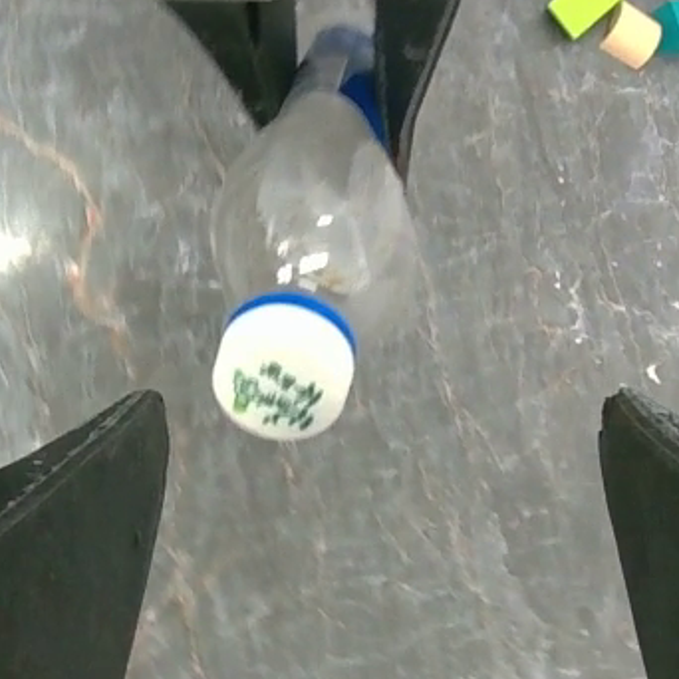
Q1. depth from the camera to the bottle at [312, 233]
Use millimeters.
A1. 215

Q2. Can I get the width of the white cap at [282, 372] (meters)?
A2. 0.029

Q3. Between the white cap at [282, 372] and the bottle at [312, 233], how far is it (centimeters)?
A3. 4.5

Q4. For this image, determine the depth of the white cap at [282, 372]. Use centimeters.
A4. 18.4

